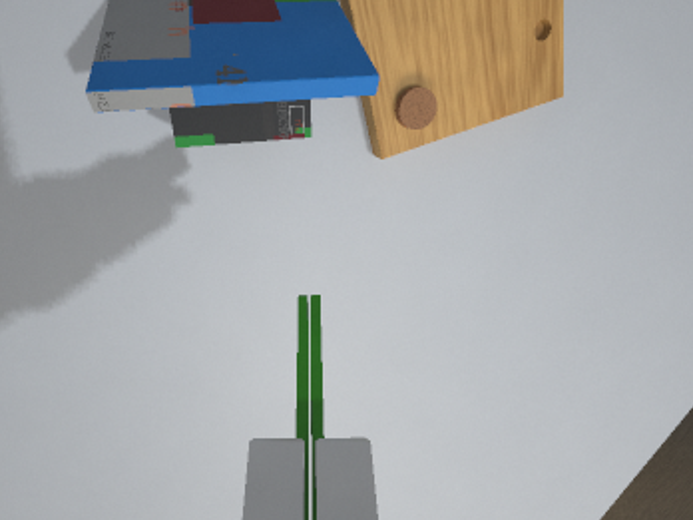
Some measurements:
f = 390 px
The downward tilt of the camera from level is 60 degrees.
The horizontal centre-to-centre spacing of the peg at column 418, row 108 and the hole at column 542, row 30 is 10 centimeters.
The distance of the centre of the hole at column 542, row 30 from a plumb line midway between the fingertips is 21 centimeters.
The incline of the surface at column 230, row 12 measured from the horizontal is 61 degrees.
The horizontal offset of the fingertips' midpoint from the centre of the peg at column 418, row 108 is 11 centimeters.
